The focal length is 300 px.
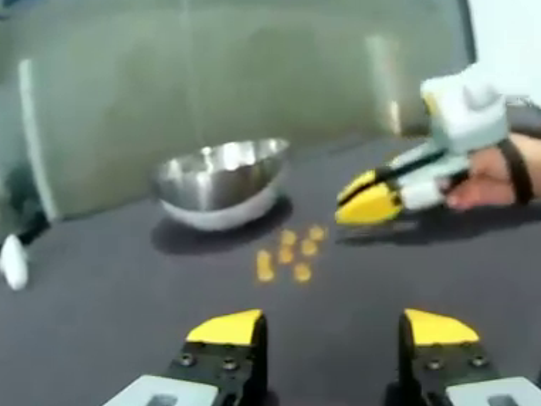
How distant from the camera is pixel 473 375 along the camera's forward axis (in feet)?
0.192

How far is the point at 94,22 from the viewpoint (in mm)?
503

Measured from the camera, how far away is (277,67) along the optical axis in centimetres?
73.3

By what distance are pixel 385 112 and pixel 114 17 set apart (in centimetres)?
86.7

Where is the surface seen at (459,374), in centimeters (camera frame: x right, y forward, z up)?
(4.8, 6.1, -5.0)

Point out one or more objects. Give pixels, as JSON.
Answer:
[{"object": "glass wall", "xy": [183, 39]}]

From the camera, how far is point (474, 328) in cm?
14.8

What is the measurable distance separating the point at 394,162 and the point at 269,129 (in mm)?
507

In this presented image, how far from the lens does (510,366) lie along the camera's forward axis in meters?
0.110

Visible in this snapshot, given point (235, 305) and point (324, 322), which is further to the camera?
point (235, 305)

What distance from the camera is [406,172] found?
0.942 ft

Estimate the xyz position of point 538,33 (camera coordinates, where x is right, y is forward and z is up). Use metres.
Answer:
(1.176, 0.778, 0.754)

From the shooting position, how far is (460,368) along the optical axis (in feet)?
0.208

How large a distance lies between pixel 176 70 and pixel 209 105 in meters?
0.119

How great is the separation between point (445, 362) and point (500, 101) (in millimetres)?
242

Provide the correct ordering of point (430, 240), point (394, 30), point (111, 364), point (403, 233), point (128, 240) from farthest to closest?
1. point (394, 30)
2. point (128, 240)
3. point (403, 233)
4. point (430, 240)
5. point (111, 364)

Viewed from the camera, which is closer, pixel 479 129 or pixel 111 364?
pixel 111 364

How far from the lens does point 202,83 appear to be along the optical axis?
2.181 ft
